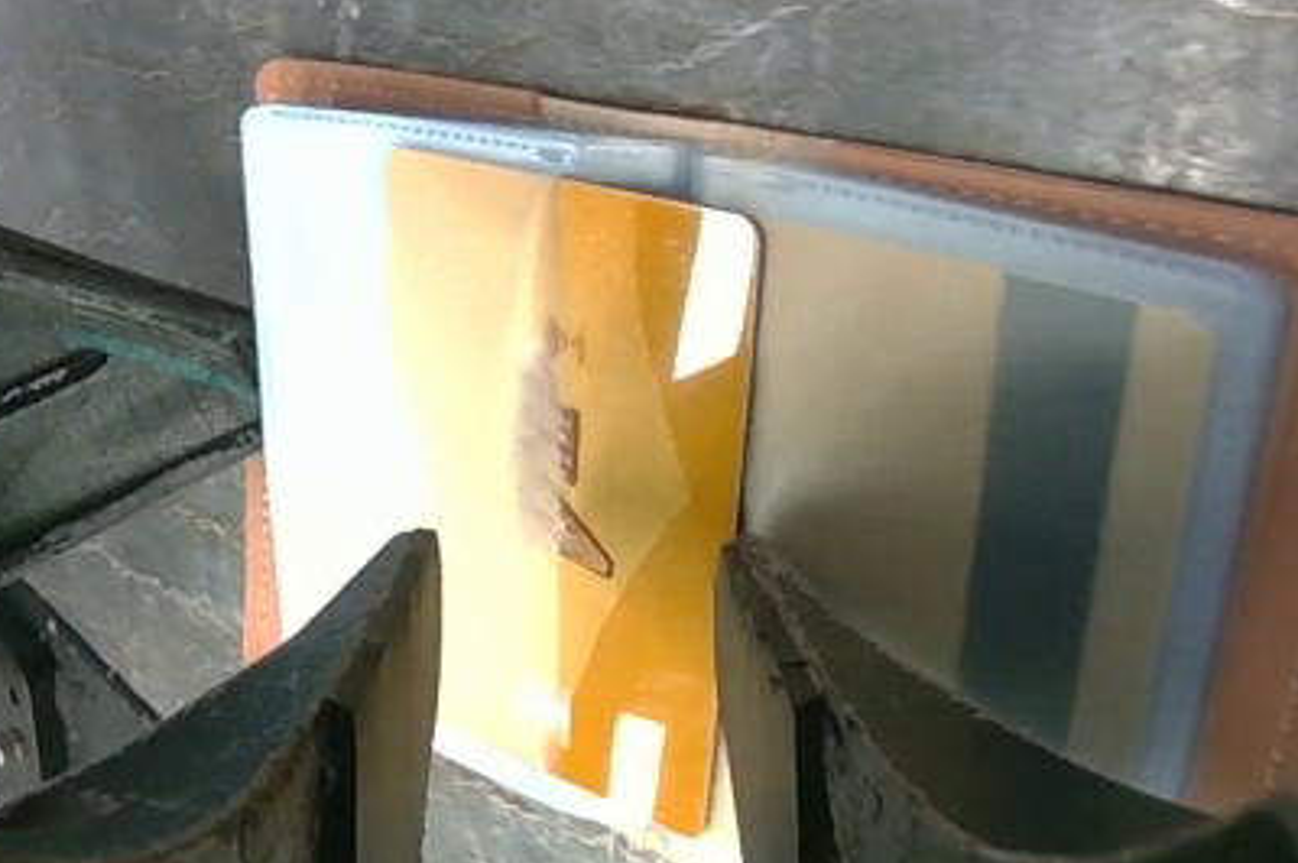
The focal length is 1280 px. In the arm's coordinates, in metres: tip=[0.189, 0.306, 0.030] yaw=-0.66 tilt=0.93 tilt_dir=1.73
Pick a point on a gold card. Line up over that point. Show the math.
Gold card: at (575, 319)
Spot straight below the gripper: (643, 534)
Offset right in the picture: about -0.009 m
Offset up in the picture: about 0.026 m
Picture right, in the arm's axes = (cos(yaw), sin(yaw)) = (cos(-0.66), sin(-0.66)) = (0.790, -0.613)
Picture up, in the arm's axes = (-sin(yaw), cos(yaw)) = (0.613, 0.790)
Move = offset right * picture right + offset up * picture up = -0.009 * (0.790, -0.613) + 0.026 * (0.613, 0.790) = (0.009, 0.026) m
Target = tip + move = (0.189, 0.306) + (0.009, 0.026) = (0.198, 0.332) m
Length of the move = sqrt(0.009^2 + 0.026^2) = 0.028 m
Lined up already (within 0.02 m)? 0.028 >= 0.02, so no
